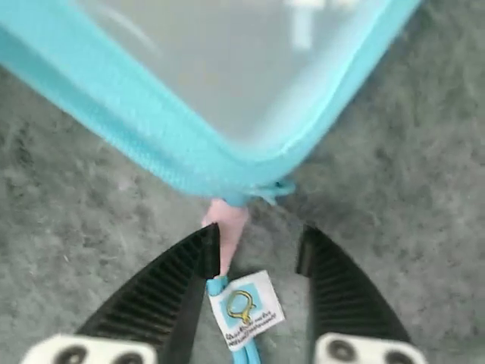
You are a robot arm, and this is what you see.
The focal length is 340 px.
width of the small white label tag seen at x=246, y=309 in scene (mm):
30
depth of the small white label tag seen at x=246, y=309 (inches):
6.2
